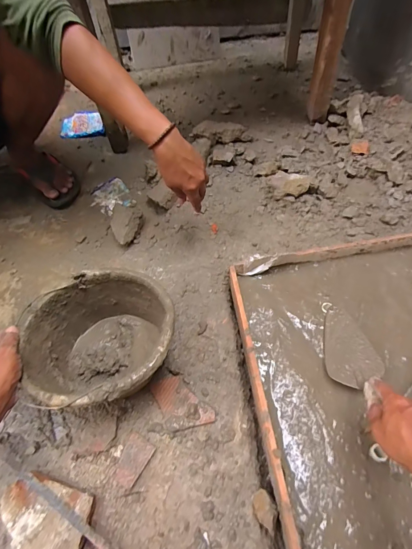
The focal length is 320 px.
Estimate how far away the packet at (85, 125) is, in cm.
103.5
